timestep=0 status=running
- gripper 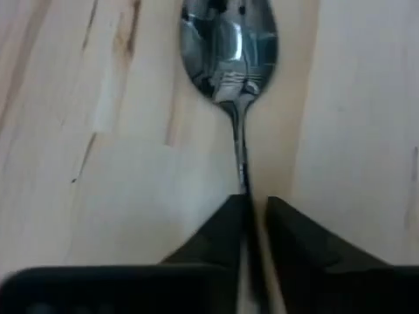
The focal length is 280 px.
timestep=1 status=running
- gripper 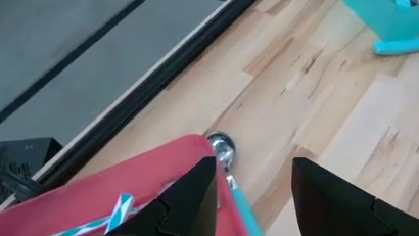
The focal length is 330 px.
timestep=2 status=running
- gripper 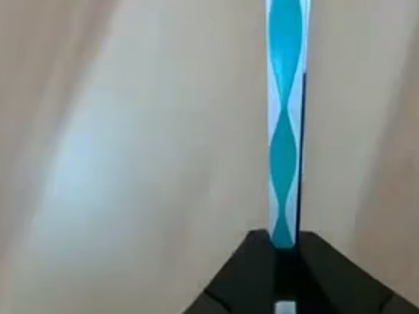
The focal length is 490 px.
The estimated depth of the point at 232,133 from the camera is 6 inches.
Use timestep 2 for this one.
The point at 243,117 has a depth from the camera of 6 inches.
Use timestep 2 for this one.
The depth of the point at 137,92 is 6 inches.
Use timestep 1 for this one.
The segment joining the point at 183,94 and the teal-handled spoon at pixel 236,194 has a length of 7 inches.
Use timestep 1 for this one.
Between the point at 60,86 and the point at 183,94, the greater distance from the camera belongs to the point at 60,86.
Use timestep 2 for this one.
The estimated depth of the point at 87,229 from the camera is 5 inches.
